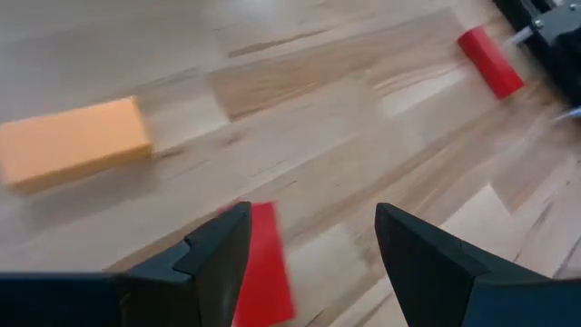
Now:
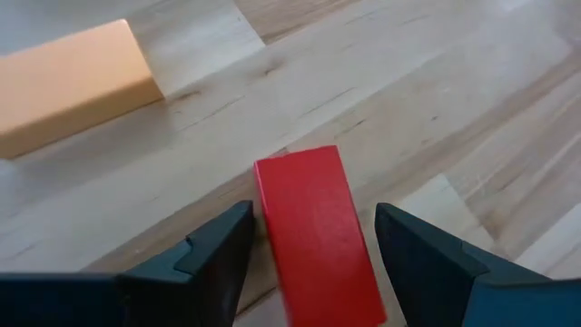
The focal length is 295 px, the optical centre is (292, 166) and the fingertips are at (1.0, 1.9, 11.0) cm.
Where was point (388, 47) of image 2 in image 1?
[314, 132]
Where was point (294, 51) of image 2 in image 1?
[251, 128]
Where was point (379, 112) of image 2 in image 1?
[305, 176]
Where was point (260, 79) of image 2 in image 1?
[225, 147]
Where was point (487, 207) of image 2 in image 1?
[367, 245]
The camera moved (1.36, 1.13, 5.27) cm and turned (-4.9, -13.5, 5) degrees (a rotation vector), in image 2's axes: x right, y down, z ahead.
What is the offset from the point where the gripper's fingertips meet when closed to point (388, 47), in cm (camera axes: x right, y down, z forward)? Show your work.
Match in image 1: (314, 132)
Lens distortion: small
Without the rotation = (314, 132) rotated by (4.9, 13.5, -5) degrees = (383, 99)
Parallax in y = 99 − 47 = 52 px
Pixels from centre = 99 − 166 = -67 px
Depth = (focal length × move down − pixels from centre × move ahead) ÷ parallax = (295 × 1.13 − (-67) × 5.27) ÷ 52 = (333.35 − (-353.09)) ÷ 52 = 686.44 ÷ 52 = 13.2 cm
Right of the camera = (x − centre x) × depth ÷ focal length = (388 − 292) × 13.2 ÷ 295 = 4.3 cm
Down from the camera = (y − centre y) × depth ÷ focal length = (47 − 166) × 13.2 ÷ 295 = -5.3 cm
From the fingertips = (right, down, depth) − fingertips = (4.3, -5.3, 13.2) − (1.0, 1.9, 11.0) = (3.3, -7.2, 2.2) cm
Is that point where the fingertips would close? no
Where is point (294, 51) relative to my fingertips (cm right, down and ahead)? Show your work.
Match in image 1: (251, 128)
Lens distortion: small
Without the rotation = (251, 128) rotated by (4.9, 13.5, -5) degrees = (316, 103)
Parallax in y = 103 − 51 = 52 px
Pixels from centre = 103 − 166 = -63 px
Depth = (focal length × move down − pixels from centre × move ahead) ÷ parallax = (295 × 1.13 − (-63) × 5.27) ÷ 52 = (333.35 − (-332.01)) ÷ 52 = 665.36 ÷ 52 = 12.8 cm
Right of the camera = (x − centre x) × depth ÷ focal length = (294 − 292) × 12.8 ÷ 295 = 0.1 cm
Down from the camera = (y − centre y) × depth ÷ focal length = (51 − 166) × 12.8 ÷ 295 = -5.0 cm
From the fingertips = (right, down, depth) − fingertips = (0.1, -5.0, 12.8) − (1.0, 1.9, 11.0) = (-0.9, -6.9, 1.8) cm
Is that point where the fingertips would close? no
